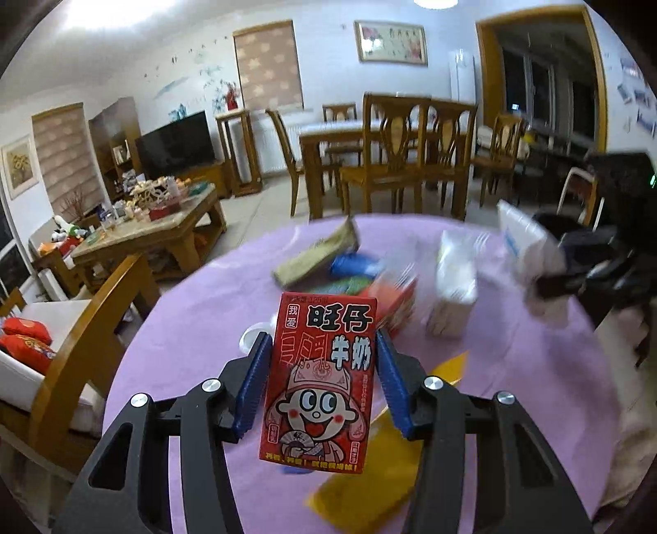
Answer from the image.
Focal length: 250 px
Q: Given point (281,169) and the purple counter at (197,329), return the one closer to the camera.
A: the purple counter at (197,329)
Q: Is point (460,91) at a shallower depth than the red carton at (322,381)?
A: nope
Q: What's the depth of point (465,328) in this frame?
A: around 214 millimeters
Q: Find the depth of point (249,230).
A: around 2089 millimeters
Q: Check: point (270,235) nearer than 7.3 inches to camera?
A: nope
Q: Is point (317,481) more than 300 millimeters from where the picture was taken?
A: nope
